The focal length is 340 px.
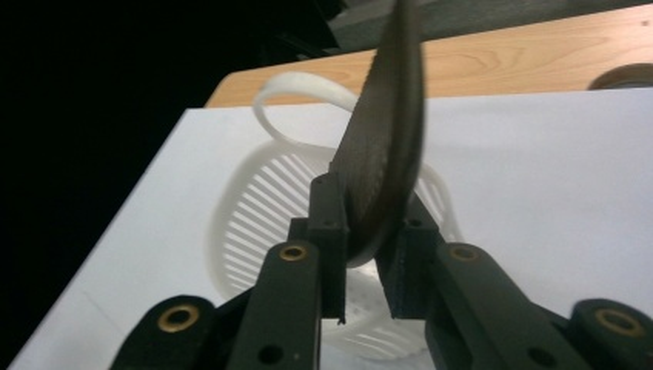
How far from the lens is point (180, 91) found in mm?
1130

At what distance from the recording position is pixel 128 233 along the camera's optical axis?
0.449m

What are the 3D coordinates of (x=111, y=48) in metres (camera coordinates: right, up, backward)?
(-0.607, 0.390, -0.942)

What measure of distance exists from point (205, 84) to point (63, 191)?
0.571 meters

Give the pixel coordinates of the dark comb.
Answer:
(385, 130)

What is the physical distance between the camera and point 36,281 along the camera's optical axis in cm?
85.5

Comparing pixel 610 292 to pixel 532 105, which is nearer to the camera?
pixel 610 292

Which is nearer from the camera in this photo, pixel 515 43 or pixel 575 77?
pixel 575 77

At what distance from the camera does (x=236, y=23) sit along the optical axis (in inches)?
51.66

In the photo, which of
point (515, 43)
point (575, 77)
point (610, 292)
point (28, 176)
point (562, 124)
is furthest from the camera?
point (28, 176)

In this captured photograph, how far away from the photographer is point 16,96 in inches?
31.31

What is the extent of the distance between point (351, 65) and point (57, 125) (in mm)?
858

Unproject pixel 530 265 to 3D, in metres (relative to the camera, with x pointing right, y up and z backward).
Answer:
(0.113, -0.044, -0.183)

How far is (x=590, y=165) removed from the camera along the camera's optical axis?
0.192 metres

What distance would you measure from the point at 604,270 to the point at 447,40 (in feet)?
0.841

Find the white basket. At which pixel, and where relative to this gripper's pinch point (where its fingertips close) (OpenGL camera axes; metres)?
[254, 224], offset (-0.056, -0.018, -0.114)

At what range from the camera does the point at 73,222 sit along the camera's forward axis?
0.906 m

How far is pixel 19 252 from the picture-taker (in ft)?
2.702

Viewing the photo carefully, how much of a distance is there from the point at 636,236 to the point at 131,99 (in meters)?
1.153
